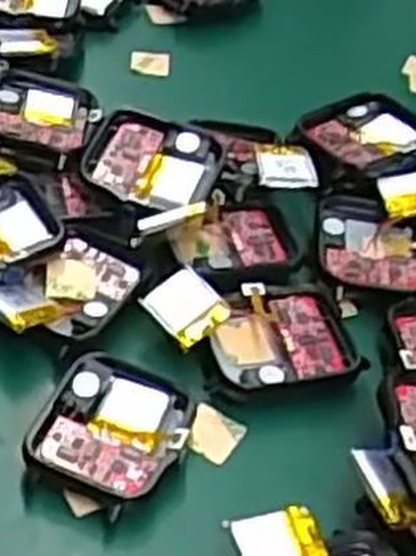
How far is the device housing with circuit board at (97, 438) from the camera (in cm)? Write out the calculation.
Edges: (165, 379), (108, 523)
Physical size ≈ 4.2 cm
Size in pixels = √((165 - 108)² + (523 - 379)²) = 155 px
Focal length ≈ 1020 px
Depth = focal length × physical size / size in pixels = 1020 × 4.2 / 155 = 27.6 cm
